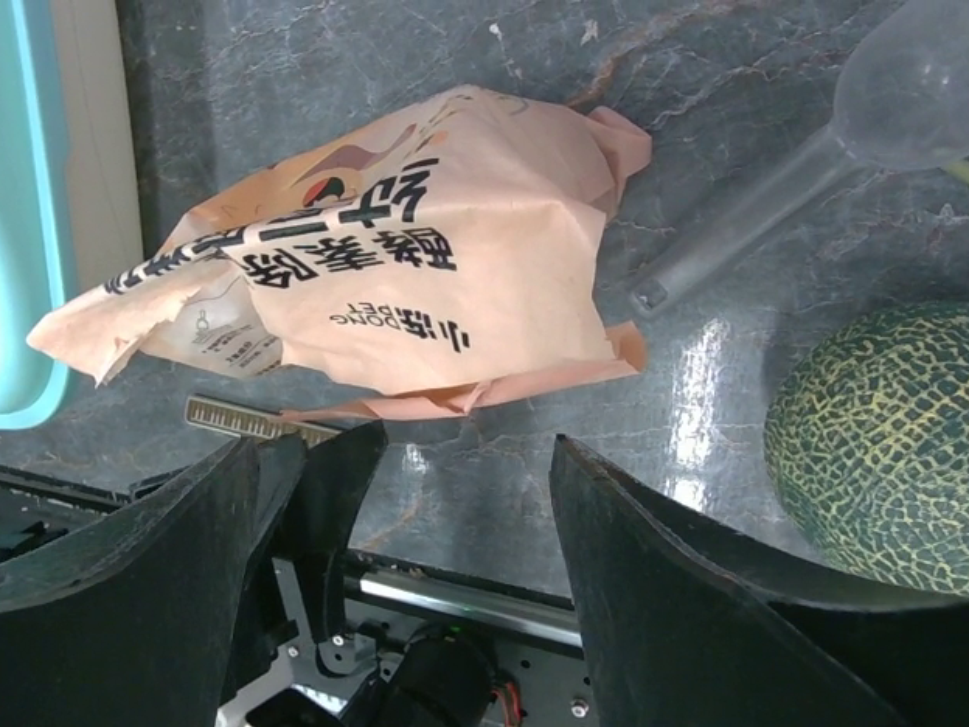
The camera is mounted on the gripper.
how far forward must the claw go to be level with the paper bag at (x=384, y=264)
In mm, please. Return JSON.
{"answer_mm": 86}
What side-to-side motion aligns the claw with the paper bag at (x=384, y=264), in mm? Return JSON. Positive means left.
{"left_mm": 6}
